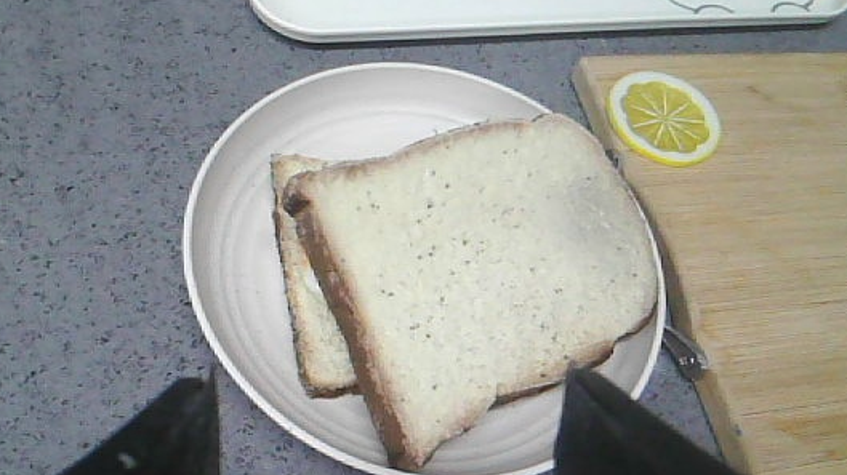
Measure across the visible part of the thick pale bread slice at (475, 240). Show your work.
True size ≈ 10.4 cm
Edges: (434, 138), (536, 388)
Apparent size = √((536 − 434)² + (388 − 138)²) = 270 px
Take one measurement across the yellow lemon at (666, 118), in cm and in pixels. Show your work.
True size ≈ 5.9 cm
Edges: (609, 96), (719, 140)
Apparent size = √((719 − 609)² + (140 − 96)²) = 118 px
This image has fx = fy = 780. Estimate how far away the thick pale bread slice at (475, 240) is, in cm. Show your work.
Distance = focal length × true size ÷ apparent size = 780 × 10.4 ÷ 270 = 30.0 cm
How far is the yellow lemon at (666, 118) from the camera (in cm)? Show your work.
Distance = focal length × true size ÷ apparent size = 780 × 5.9 ÷ 118 = 39.0 cm
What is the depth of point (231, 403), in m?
0.298
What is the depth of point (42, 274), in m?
0.311
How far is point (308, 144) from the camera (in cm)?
36.2
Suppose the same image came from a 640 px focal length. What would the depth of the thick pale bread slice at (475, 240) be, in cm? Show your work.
Distance = focal length × true size ÷ apparent size = 640 × 10.4 ÷ 270 = 24.7 cm
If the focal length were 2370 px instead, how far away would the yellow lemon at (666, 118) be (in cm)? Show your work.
Distance = focal length × true size ÷ apparent size = 2370 × 5.9 ÷ 118 = 118.5 cm
